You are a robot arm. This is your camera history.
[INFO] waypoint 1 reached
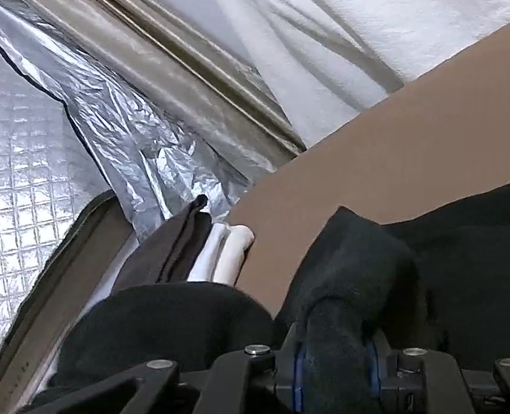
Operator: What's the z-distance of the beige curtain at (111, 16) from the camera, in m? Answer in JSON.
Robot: {"result_m": 1.24}
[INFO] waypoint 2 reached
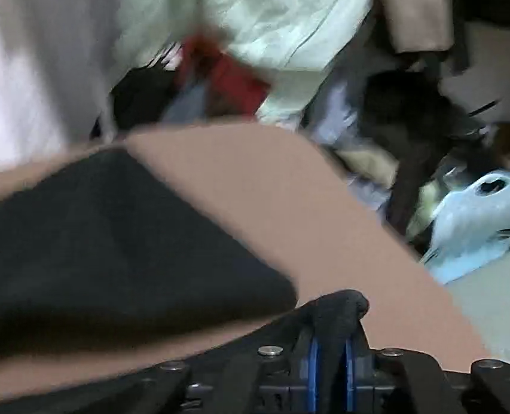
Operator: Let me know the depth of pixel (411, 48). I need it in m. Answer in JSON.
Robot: {"result_m": 0.76}
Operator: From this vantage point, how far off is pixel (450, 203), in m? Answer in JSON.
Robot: {"result_m": 0.84}
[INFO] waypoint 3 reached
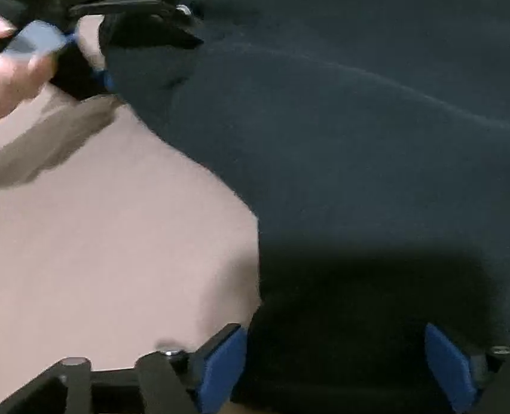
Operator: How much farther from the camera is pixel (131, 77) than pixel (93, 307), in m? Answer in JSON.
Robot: {"result_m": 0.08}
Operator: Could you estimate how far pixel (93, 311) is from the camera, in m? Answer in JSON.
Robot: {"result_m": 0.20}
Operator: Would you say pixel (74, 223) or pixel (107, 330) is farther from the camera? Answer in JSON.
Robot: {"result": "pixel (74, 223)"}
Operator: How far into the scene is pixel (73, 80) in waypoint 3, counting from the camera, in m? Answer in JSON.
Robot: {"result_m": 0.29}
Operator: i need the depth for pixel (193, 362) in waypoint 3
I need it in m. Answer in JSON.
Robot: {"result_m": 0.10}
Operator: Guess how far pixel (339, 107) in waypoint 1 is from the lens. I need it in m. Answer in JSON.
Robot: {"result_m": 0.90}
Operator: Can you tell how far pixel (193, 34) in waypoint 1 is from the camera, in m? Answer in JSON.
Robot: {"result_m": 1.34}
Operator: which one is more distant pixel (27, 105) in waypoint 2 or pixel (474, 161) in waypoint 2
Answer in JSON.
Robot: {"result": "pixel (474, 161) in waypoint 2"}
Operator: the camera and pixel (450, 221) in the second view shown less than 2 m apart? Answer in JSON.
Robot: {"result": true}
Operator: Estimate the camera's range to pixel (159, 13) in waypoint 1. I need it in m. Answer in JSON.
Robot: {"result_m": 1.31}
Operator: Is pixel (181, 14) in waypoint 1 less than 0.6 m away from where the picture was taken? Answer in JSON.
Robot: {"result": false}
